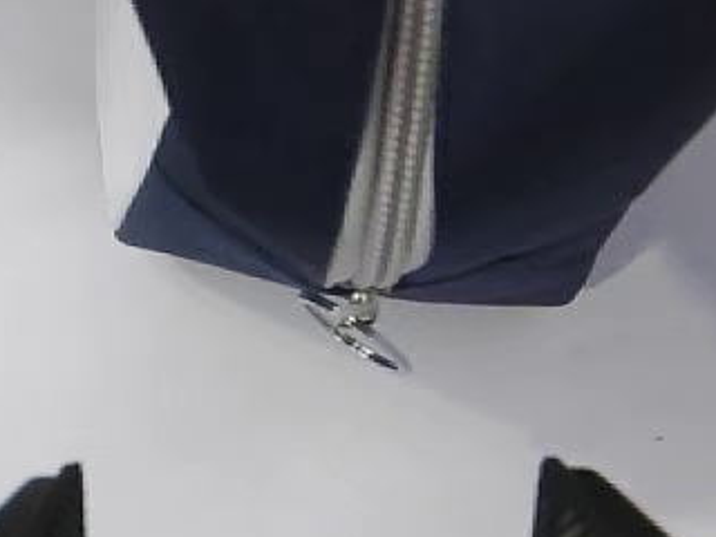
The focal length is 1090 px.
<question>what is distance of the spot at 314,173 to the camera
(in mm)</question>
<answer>181 millimeters.</answer>
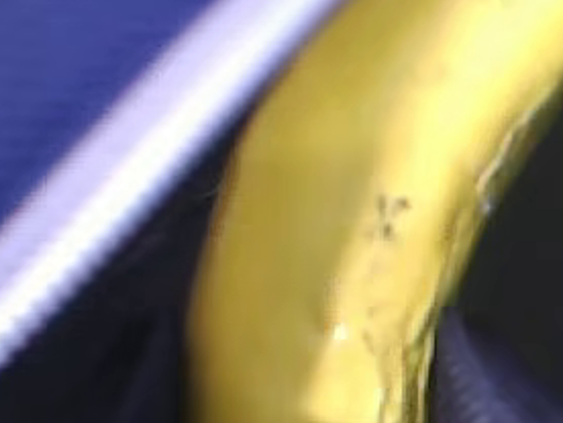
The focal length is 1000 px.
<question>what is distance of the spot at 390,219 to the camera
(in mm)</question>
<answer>95 millimeters.</answer>
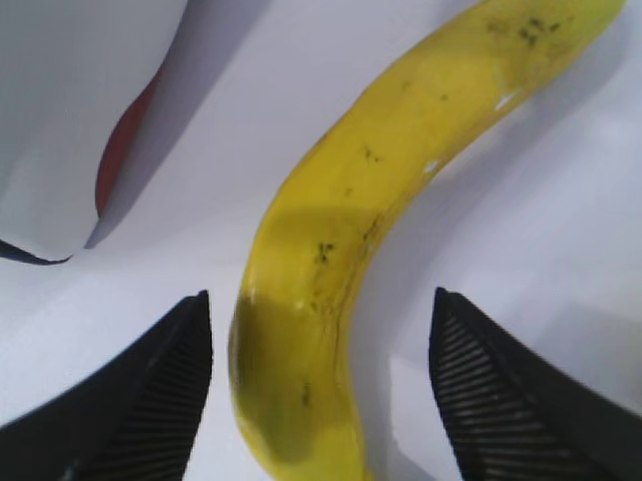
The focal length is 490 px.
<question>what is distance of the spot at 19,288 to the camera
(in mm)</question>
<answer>172 millimeters.</answer>
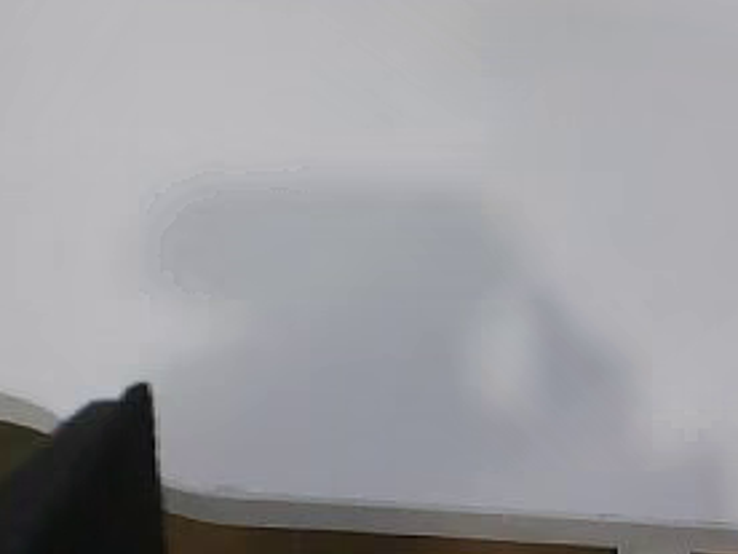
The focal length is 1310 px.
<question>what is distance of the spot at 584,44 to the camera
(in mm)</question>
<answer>415 millimeters.</answer>
